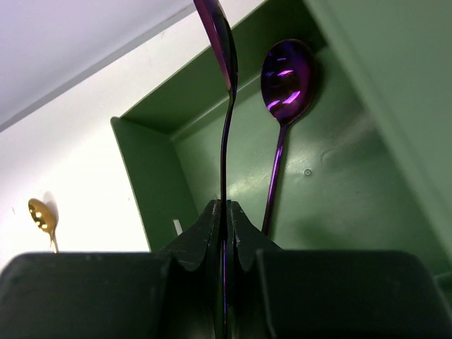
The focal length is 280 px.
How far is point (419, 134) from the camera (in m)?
0.11
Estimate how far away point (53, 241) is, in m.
0.49
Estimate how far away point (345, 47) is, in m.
0.13
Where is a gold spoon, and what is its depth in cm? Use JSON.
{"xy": [44, 219], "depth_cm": 47.9}
